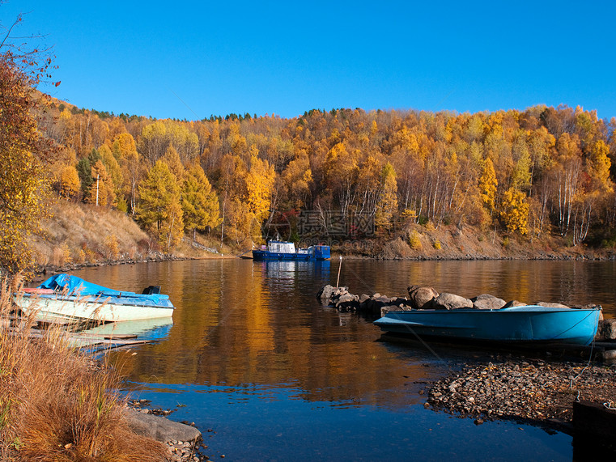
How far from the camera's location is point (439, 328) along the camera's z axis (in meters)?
17.7

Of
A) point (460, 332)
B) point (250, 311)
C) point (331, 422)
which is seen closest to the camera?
point (331, 422)

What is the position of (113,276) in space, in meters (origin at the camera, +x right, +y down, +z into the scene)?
(-16.14, 3.77, 40.71)

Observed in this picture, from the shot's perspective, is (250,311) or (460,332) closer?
(460,332)

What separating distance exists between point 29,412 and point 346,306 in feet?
70.3

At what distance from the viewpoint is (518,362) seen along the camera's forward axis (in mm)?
14311

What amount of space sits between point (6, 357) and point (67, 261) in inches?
1863

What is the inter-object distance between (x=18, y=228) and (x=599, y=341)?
1825 centimetres

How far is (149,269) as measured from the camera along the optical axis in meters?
49.7

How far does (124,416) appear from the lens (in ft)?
23.0

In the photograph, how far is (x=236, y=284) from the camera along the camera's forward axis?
3755 centimetres

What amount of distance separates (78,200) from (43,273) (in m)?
35.2

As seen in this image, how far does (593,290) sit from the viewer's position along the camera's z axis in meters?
32.9

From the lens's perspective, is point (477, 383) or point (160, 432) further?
point (477, 383)

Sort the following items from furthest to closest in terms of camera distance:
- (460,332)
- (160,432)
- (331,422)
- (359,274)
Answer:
(359,274) → (460,332) → (331,422) → (160,432)

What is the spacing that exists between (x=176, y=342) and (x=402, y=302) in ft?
41.0

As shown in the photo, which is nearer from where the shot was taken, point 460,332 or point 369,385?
point 369,385

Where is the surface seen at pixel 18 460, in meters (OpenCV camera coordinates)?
(-3.23, 2.57, 5.48)

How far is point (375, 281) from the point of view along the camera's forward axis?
39670mm

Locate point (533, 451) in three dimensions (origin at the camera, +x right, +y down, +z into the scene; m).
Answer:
(3.81, 3.72, 8.21)

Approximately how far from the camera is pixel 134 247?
213 feet

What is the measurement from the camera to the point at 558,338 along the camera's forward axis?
609 inches

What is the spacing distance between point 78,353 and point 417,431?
20.3ft
